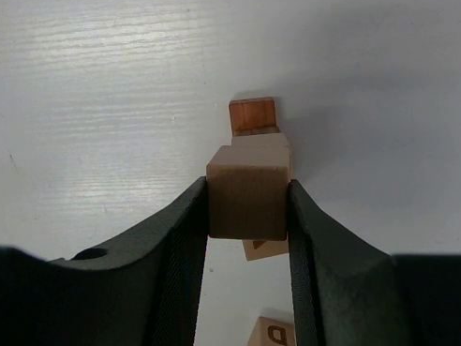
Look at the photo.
In a camera coordinate system whose z axis points into the scene, would the lettered block at (271, 343) sit at a higher z than the tan cube at (248, 178)? Answer: yes
Reading the picture as a north-up map, is the tan cube at (248, 178) further north than the lettered block at (271, 343)? Answer: yes
Would the tan cube at (248, 178) need a longer hook than the lettered block at (271, 343) to pull it in to the camera? Answer: no
